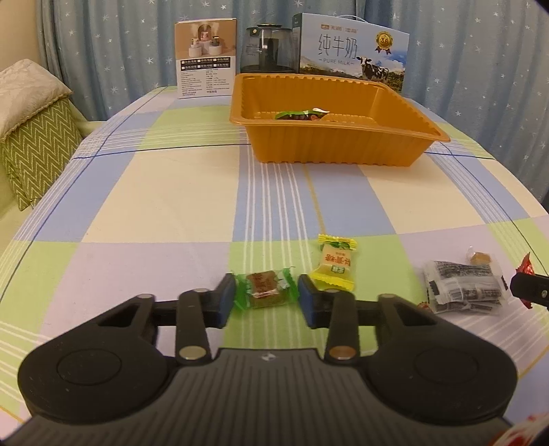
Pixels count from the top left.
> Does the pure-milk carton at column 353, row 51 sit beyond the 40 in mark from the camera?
No.
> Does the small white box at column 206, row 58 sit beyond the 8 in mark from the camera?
Yes.
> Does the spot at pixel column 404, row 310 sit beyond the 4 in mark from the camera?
No.
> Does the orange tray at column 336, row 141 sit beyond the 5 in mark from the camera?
Yes.
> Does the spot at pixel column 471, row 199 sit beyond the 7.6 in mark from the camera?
Yes.
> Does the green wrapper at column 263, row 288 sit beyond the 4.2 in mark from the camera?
Yes.
